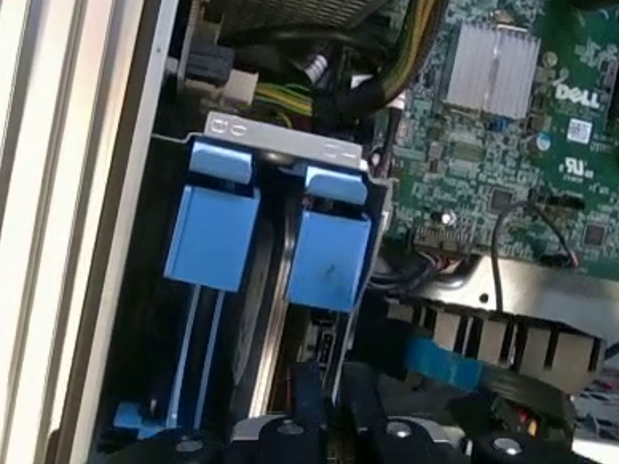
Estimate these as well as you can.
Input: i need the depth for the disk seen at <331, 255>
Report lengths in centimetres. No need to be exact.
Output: ~18 cm.
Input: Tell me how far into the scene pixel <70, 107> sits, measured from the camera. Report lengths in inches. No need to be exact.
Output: ~12 in.
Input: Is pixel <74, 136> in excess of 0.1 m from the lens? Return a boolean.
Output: True
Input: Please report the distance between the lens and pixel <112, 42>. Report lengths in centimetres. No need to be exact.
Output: ~31 cm.
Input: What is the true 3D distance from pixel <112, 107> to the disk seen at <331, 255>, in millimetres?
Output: ~186 mm.
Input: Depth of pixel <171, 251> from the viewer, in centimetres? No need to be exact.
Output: ~17 cm.
